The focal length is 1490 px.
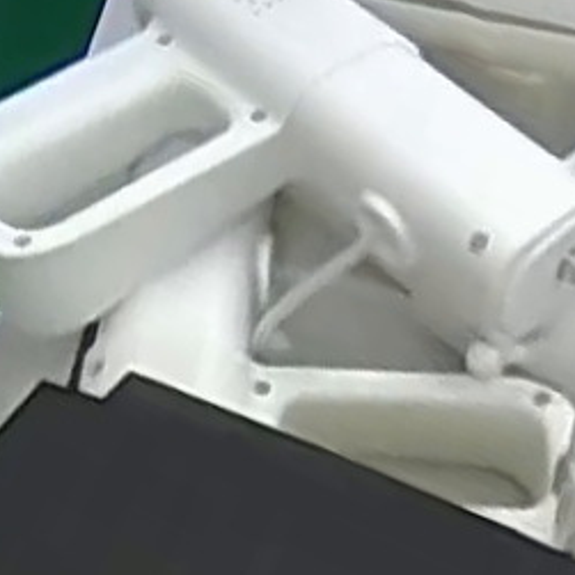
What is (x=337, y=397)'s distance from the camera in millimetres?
551

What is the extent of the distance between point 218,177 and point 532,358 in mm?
133

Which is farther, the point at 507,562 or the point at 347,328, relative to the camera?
the point at 347,328

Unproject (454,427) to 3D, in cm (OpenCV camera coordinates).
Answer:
(6.0, 5.0, 54.5)

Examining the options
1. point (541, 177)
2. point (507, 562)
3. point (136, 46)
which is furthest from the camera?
point (136, 46)

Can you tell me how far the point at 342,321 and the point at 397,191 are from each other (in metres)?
0.073

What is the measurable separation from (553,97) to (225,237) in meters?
0.162

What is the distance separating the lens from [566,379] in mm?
534

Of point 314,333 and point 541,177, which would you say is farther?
point 314,333

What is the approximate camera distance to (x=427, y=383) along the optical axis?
54.2cm

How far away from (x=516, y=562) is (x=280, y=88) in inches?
8.72

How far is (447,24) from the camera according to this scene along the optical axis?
63.7 cm

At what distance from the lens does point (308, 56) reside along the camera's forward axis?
567 millimetres

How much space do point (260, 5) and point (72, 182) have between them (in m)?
0.101

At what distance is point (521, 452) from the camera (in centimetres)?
54.0

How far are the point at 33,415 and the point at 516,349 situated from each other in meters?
0.176

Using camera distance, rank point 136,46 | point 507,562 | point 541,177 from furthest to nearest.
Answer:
point 136,46, point 541,177, point 507,562

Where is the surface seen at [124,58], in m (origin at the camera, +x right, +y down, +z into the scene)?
(-0.065, -0.091, 0.587)

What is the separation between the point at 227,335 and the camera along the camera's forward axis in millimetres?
561

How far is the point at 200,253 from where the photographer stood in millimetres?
572

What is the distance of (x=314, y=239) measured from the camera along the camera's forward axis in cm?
61.3

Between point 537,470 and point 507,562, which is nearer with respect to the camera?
point 507,562

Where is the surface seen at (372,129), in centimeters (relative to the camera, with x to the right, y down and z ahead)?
(3.2, -5.9, 55.2)
